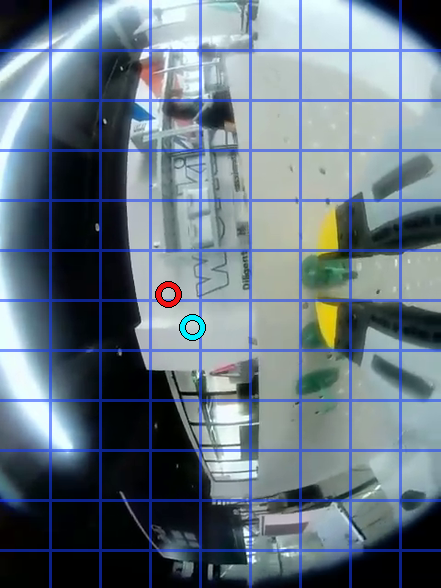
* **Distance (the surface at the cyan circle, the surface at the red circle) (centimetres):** 58
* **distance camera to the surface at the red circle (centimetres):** 268
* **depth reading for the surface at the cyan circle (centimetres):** 254
